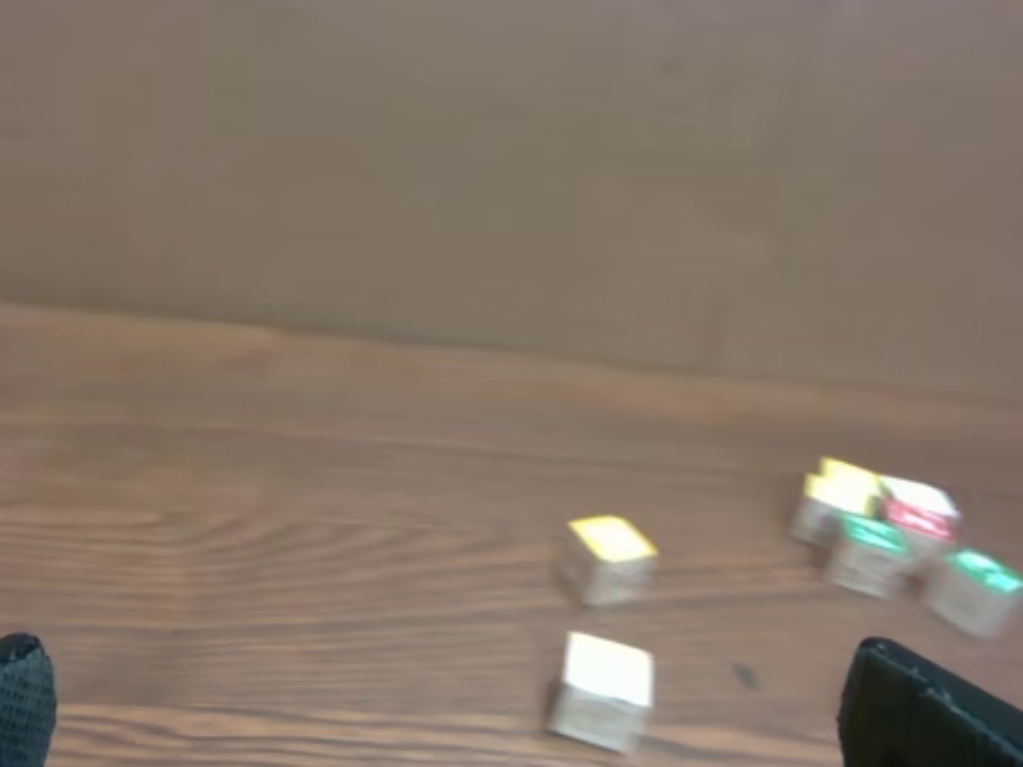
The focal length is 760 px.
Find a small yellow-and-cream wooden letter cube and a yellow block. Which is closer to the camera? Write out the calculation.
Small yellow-and-cream wooden letter cube: at (602, 709), depth: about 29.3 cm
Yellow block: at (611, 537), depth: about 37.7 cm
Comparison: 29.3 < 37.7
Answer: small yellow-and-cream wooden letter cube
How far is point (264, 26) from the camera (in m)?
0.52
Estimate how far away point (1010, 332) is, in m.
0.67
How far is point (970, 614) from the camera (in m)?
0.40
